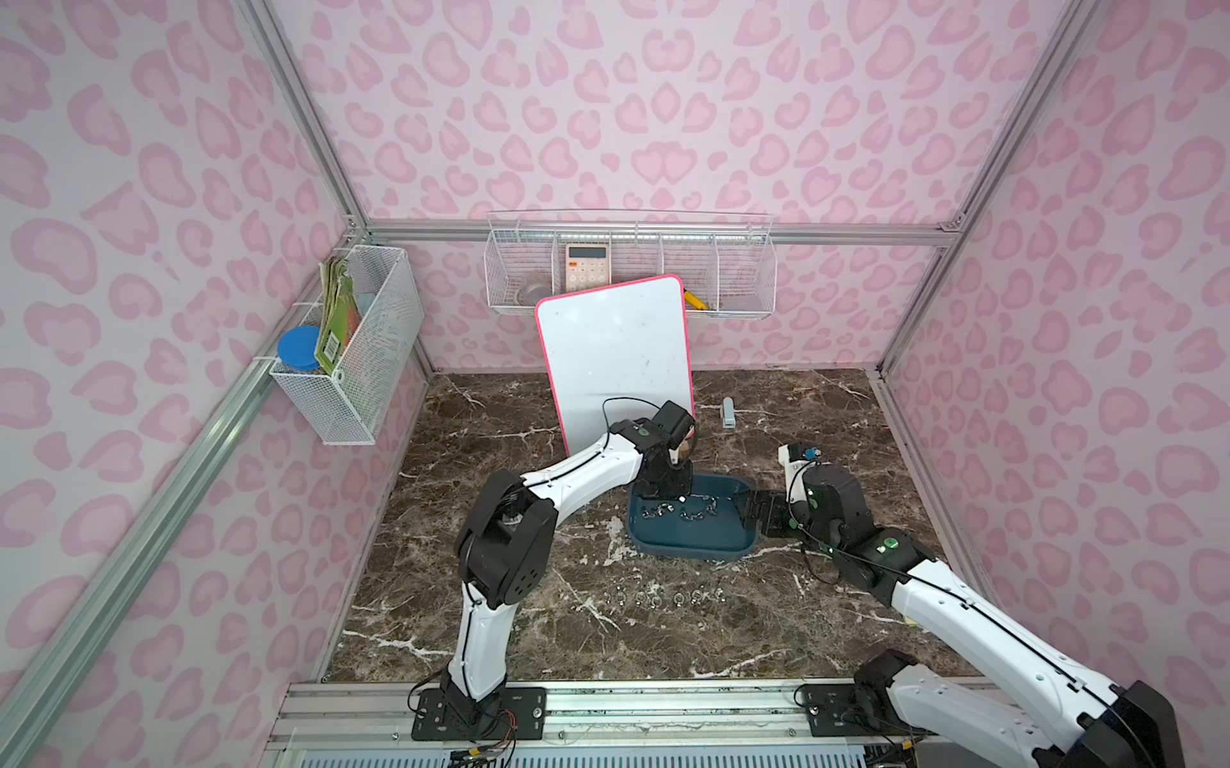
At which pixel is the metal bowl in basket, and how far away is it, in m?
(532, 293), 0.948 m
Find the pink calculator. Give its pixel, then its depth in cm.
(587, 264), 96.2 cm
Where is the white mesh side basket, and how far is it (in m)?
(371, 311), 0.793 m
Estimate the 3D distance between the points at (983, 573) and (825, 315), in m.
0.63
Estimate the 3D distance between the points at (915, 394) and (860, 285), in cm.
30.9
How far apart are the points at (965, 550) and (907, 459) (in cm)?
21.0
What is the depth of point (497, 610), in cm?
53.4
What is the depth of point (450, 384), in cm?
121.3
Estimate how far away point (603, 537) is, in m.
0.94
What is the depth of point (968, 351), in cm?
98.7
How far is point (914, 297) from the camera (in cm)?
110.2
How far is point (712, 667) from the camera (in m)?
0.79
